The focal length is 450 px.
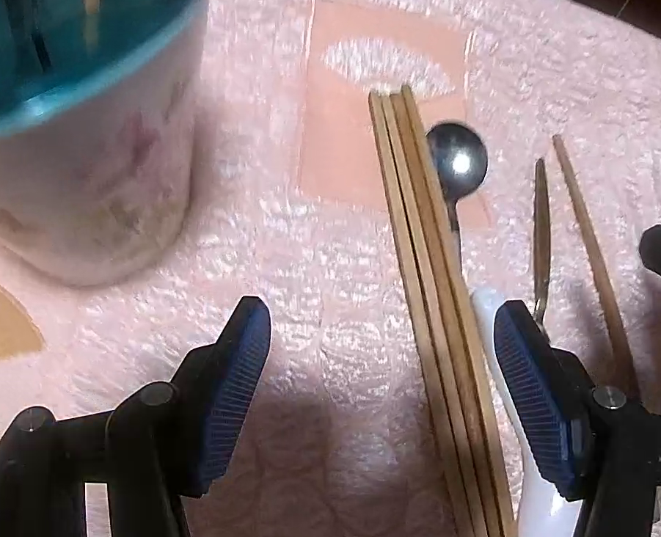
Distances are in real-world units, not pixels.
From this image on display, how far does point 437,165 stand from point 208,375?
6.49 inches

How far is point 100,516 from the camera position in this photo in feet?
0.442

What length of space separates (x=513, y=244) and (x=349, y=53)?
0.139 meters

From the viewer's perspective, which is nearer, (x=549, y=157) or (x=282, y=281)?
(x=282, y=281)

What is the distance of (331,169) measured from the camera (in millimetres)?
213

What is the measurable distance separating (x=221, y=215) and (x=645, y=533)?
18.6 cm

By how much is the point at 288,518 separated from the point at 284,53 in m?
0.224

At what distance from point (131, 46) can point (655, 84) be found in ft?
1.198

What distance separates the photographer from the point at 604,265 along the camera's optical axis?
8.56 inches

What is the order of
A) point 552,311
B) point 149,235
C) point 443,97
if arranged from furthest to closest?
point 443,97 > point 552,311 > point 149,235

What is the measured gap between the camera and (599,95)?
260 mm

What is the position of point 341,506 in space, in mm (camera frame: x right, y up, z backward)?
(2, -91, -155)

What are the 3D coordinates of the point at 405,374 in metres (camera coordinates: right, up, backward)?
(0.030, -0.044, -0.180)

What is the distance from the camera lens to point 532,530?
6.14 inches

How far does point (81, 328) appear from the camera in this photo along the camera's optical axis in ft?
0.535

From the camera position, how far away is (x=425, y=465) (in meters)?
0.166

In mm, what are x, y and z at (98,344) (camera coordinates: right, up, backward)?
(-93, -33, -162)

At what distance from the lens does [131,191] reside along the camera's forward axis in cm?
12.2

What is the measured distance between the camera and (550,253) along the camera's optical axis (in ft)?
0.717

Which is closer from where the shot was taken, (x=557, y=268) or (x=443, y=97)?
(x=557, y=268)

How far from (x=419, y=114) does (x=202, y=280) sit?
140 millimetres

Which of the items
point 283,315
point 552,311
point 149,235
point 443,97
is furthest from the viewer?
point 443,97
